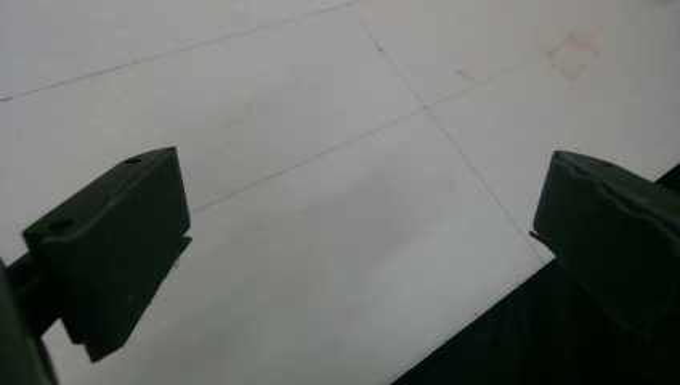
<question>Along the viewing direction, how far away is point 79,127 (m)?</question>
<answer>The depth is 0.166 meters.</answer>
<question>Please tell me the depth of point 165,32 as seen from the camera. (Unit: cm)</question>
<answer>About 19.8 centimeters.</answer>
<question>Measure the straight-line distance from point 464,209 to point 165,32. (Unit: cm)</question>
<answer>It comes to 19.4 centimeters.</answer>
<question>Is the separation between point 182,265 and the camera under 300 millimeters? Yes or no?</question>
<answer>yes</answer>
